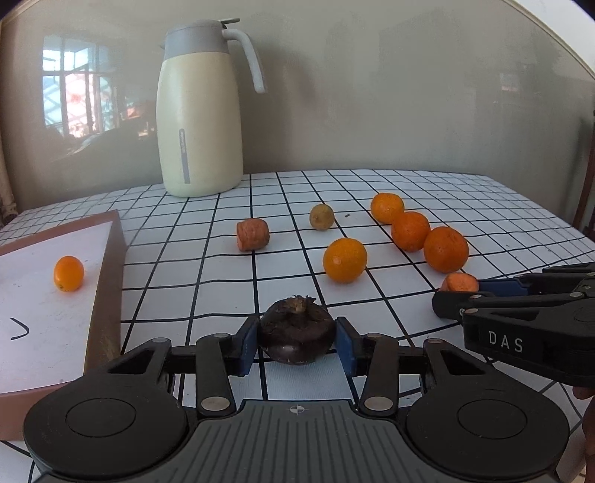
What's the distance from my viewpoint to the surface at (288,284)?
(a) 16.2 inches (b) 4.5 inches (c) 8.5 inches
c
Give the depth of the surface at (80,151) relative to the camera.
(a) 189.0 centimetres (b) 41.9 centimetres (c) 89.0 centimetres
b
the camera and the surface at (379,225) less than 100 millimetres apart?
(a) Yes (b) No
b
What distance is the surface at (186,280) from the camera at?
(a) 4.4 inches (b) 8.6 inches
b
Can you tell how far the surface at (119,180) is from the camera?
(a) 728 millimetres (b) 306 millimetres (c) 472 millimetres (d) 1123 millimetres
c
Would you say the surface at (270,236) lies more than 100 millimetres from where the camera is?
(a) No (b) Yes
b
